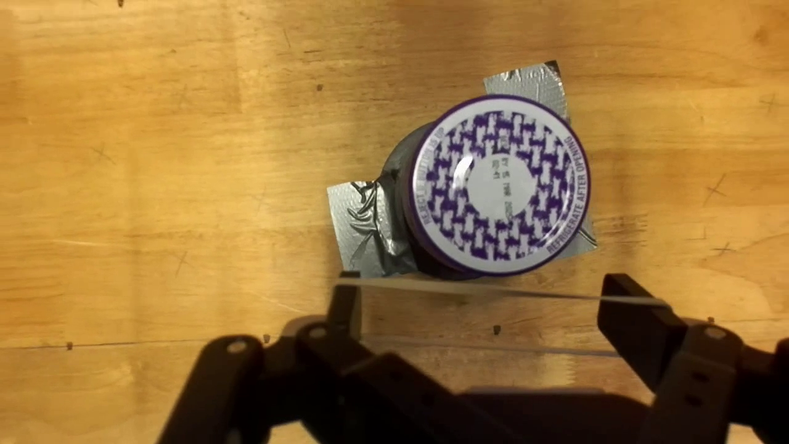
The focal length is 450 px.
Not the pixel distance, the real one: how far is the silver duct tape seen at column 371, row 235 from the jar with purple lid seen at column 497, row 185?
The segment joining the silver duct tape seen at column 371, row 235 and the jar with purple lid seen at column 497, row 185 has a length of 14.6cm.
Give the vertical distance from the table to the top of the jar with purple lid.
The top of the jar with purple lid is 13.6cm above the table.
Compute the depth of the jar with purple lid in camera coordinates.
The jar with purple lid is at a depth of 16.3cm.
